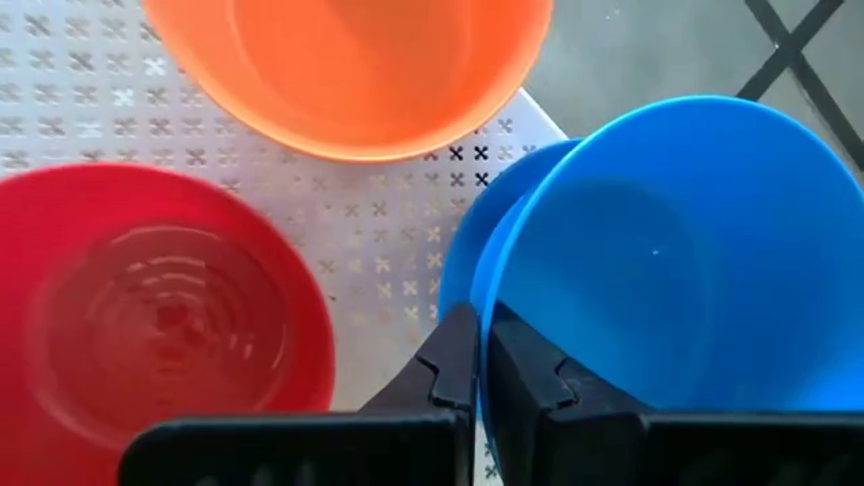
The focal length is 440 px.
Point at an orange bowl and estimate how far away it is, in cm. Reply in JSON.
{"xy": [350, 68], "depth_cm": 16.7}
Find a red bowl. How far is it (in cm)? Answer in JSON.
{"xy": [149, 311], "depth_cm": 15.5}
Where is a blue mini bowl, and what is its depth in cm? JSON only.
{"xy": [675, 257], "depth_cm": 14.9}
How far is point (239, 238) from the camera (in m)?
0.161
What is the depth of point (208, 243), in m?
0.160
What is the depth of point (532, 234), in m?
0.138
